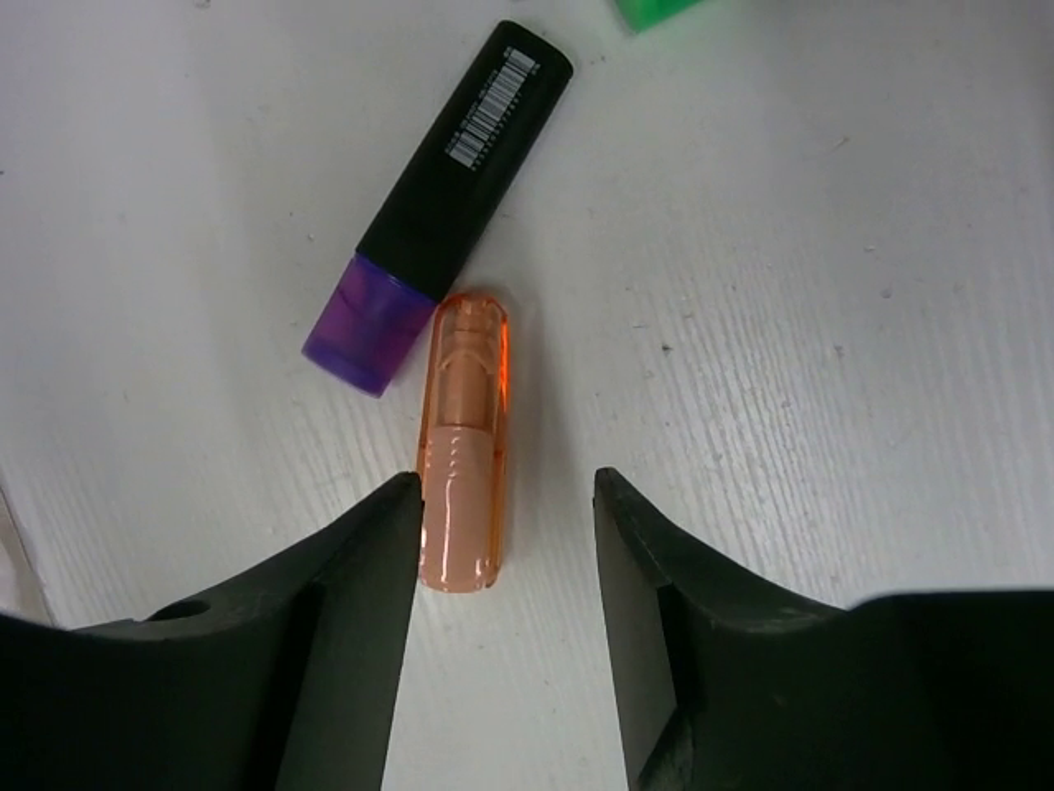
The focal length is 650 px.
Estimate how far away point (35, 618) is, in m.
0.210
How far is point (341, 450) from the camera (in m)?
0.196
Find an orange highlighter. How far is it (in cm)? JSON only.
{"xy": [461, 445], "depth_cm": 17.9}
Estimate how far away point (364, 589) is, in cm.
9.9
